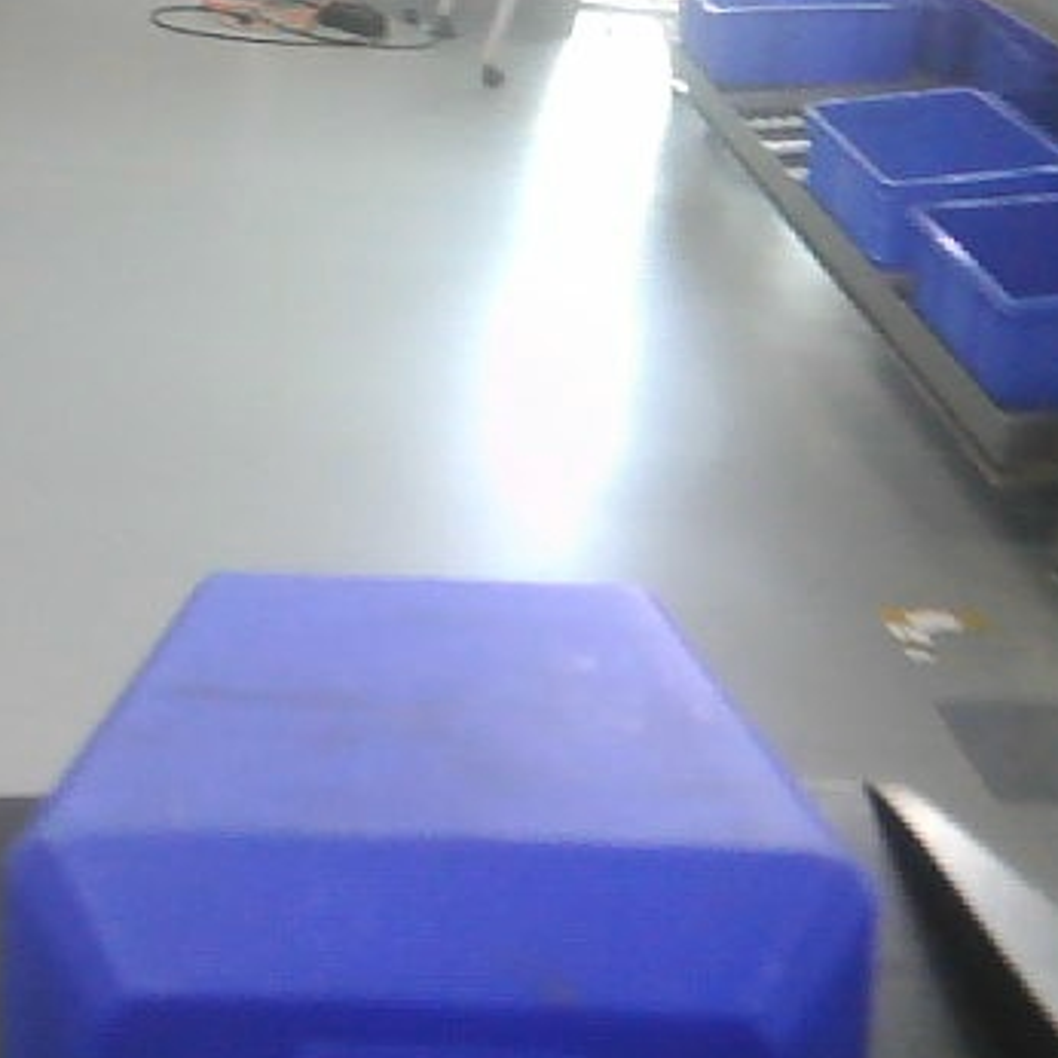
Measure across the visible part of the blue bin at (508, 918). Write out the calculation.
Actual size ~ 4.2 cm
Opposite edges: (7, 918), (873, 918)
Size in pixels = 873 - 7 = 866 px
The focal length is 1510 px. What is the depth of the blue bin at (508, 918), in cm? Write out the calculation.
Depth = focal length * actual size / size in pixels = 1510 * 4.2 / 866 = 7.3 cm
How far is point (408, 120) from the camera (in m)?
3.495
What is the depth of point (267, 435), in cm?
219.8
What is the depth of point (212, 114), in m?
3.387
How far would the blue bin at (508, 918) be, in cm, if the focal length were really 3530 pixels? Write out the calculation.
Depth = focal length * actual size / size in pixels = 3530 * 4.2 / 866 = 17.1 cm
